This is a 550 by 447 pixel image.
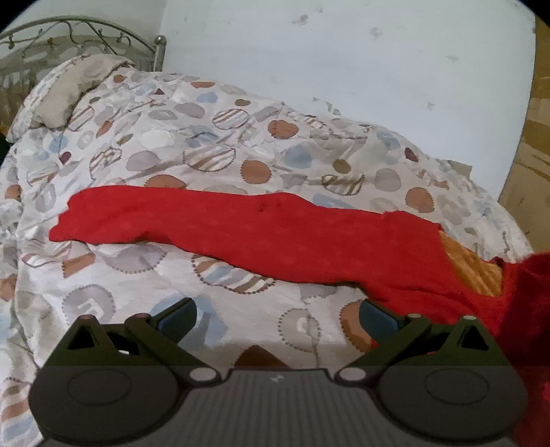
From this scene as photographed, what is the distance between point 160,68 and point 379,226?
1797 millimetres

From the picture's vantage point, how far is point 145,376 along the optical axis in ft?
0.172

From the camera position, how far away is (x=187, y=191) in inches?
12.48

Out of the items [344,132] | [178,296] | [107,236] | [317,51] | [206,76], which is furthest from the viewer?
[206,76]

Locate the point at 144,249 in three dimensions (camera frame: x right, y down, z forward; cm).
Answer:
(-13.8, 1.1, 23.8)

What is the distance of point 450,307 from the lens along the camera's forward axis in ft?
0.717

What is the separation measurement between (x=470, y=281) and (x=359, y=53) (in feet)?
4.182

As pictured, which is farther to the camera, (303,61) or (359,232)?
(303,61)

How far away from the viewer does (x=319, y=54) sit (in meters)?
1.084

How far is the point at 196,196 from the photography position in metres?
0.312

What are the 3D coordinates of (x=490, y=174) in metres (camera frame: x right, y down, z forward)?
(1.224, -0.369, 1.050)

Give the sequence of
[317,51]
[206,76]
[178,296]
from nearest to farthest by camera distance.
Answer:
[178,296] < [317,51] < [206,76]

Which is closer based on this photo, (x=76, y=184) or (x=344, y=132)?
(x=76, y=184)

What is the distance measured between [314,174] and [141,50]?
1.591 metres

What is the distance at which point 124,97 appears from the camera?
496 millimetres

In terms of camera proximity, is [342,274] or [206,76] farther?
[206,76]

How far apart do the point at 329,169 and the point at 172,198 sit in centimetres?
28.3

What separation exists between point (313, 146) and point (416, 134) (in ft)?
3.385

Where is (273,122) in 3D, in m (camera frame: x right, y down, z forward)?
(-0.008, -0.232, 0.473)

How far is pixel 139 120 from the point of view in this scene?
15.98 inches

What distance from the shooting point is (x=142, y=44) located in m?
1.091

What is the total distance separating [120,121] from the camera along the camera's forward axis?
16.54 inches

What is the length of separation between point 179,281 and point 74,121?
0.595 m
